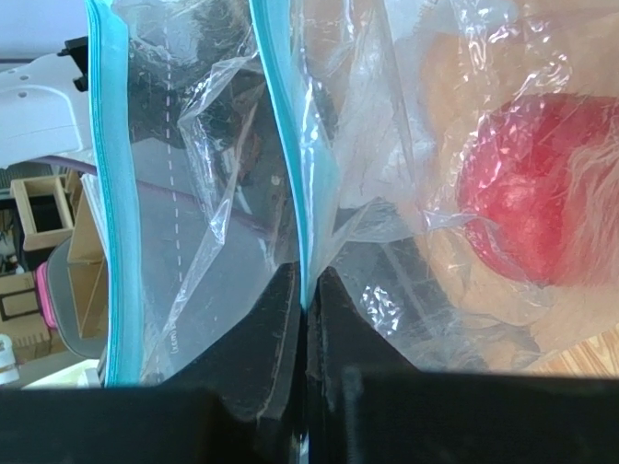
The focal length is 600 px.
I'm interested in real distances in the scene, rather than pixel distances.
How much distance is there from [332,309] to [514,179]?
0.16 metres

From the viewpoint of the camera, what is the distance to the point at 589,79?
0.25 metres

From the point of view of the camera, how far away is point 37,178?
3967 millimetres

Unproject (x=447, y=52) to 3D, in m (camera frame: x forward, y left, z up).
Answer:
(0.264, -0.062, 0.081)

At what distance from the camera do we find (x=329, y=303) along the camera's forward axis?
0.369ft

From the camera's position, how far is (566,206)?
24.8 centimetres

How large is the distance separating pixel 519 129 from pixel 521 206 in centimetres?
3.2

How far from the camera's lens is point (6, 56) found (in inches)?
28.76

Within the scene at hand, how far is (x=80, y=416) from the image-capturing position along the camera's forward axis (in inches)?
1.32

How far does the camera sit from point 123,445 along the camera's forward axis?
0.03 m

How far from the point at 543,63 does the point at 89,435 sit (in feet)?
0.87

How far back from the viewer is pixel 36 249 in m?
3.76

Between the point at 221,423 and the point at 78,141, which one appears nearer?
the point at 221,423

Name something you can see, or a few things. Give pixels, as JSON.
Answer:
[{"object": "zipper", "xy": [274, 83]}]

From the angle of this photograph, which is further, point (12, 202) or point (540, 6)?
point (12, 202)

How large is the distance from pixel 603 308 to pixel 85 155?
38.2 centimetres

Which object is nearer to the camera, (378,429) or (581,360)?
(378,429)

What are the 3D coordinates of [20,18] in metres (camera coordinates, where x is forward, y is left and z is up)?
(0.698, 0.348, 0.258)
